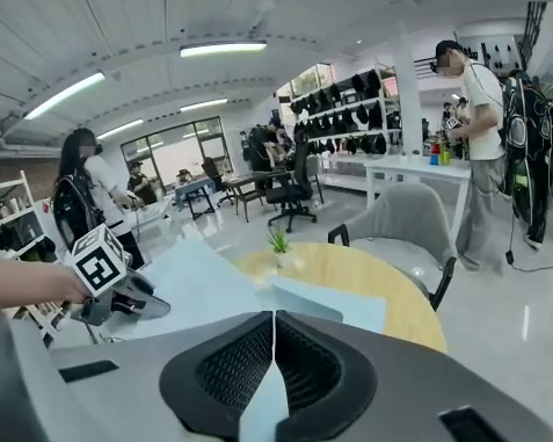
> Identify whichever of pixel [406, 142] and pixel [193, 79] lies farther from the camera.
Pixel [193, 79]
> Identify whichever of pixel [376, 187] and pixel [157, 219] lies farther from the camera.
Pixel [376, 187]
> Identify whichever of pixel [430, 277] and pixel [355, 159] lies farther from the camera.
Pixel [355, 159]
> Estimate the camera's range to pixel [216, 231].
2.73 meters
> Report the point-to-point distance between pixel [406, 142] and pixel [376, 187].
0.81 meters
